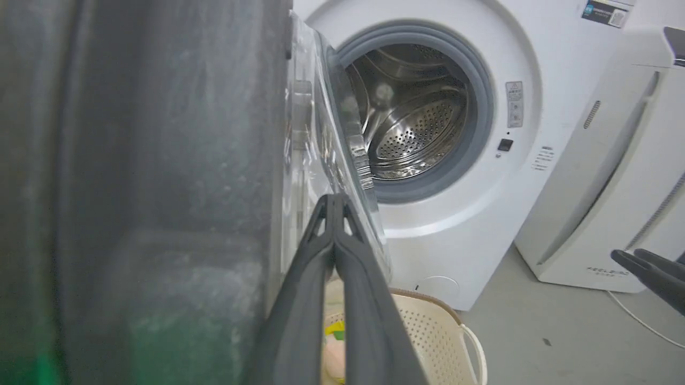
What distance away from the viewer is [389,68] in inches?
29.52

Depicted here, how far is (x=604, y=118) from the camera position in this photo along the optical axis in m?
0.646

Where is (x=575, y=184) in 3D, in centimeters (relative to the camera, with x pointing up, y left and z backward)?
(0.5, -68.9, -72.6)

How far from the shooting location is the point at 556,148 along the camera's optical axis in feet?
1.479

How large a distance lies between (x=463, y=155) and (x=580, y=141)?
516 millimetres

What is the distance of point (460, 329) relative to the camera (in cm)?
50.3

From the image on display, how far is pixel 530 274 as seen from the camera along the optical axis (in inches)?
34.22

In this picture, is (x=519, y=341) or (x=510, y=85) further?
(x=519, y=341)

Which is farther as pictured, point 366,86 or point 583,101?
point 366,86

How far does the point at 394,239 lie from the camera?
23.21 inches

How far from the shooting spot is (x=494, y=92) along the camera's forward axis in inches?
17.33

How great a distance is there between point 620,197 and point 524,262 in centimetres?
38.1

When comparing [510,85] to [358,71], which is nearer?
[510,85]

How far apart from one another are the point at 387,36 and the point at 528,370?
795 mm

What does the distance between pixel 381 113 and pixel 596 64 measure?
529mm

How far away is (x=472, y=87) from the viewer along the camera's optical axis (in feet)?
1.444

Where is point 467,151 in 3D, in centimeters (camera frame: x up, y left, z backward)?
(6.6, -24.8, -49.4)
